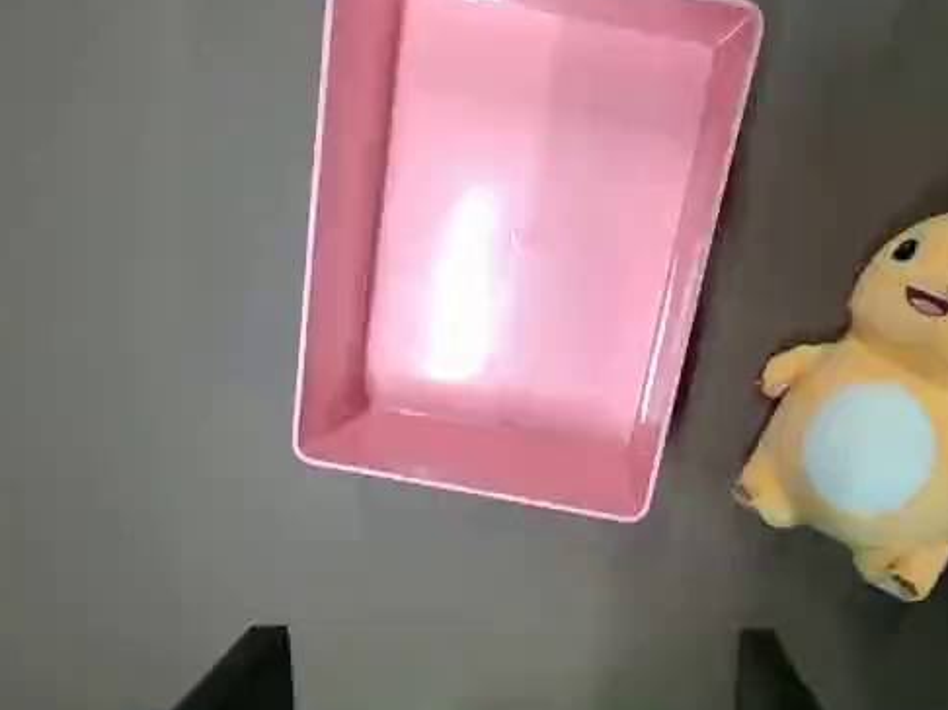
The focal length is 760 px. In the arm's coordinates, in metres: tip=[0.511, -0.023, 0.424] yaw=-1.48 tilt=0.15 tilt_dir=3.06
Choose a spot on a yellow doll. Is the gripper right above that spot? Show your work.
Yellow doll: pixel (888, 437)
Going straight down, the gripper lands at: (572, 305)
Gap right in the image ≈ 0.200 m
Gap up in the image ≈ -0.064 m
Image right, in the arm's axes = (cos(yaw), sin(yaw)) = (cos(-1.48), sin(-1.48)) = (0.091, -0.996)
Image up, in the arm's axes = (-sin(yaw), cos(yaw)) = (0.996, 0.091)
Move = gap right * image right + gap up * image up = 0.200 * (0.091, -0.996) + (-0.064) * (0.996, 0.091) = (-0.046, -0.205) m
Goal = tip + move = (0.511, -0.023) + (-0.046, -0.205) = (0.465, -0.228) m
Length of the move = sqrt((-0.046)^2 + (-0.205)^2) = 0.210 m
Lined up (within 0.02 m)? 0.210 >= 0.02, so no
